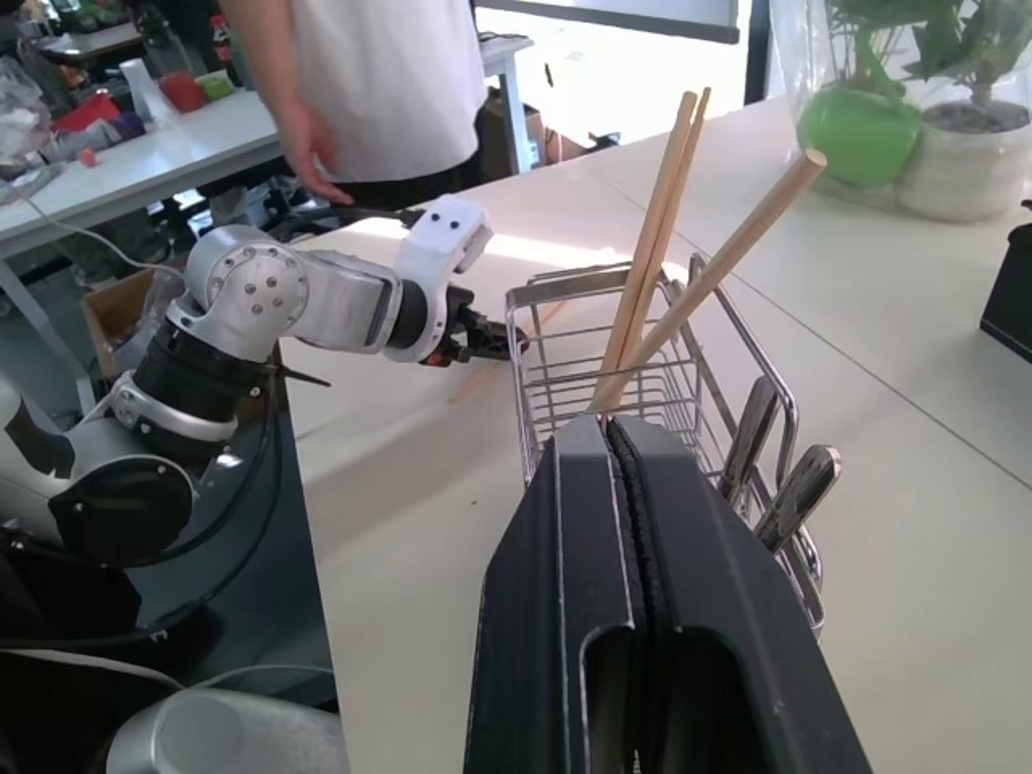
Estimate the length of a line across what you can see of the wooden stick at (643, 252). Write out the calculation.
Actual span ≈ 14.2 cm
Edges: (609, 369), (691, 95)
Apparent span = √((691 − 609)² + (369 − 95)²) = 286 px
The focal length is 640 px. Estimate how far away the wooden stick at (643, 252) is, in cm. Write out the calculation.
Distance from the camera = focal length × actual span / apparent span = 640 × 14.2 / 286 = 31.8 cm
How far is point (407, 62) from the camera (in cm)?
89.8
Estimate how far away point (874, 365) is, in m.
0.46
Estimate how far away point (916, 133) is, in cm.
54.8
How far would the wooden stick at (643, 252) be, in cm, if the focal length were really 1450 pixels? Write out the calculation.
Distance from the camera = focal length × actual span / apparent span = 1450 × 14.2 / 286 = 72.0 cm
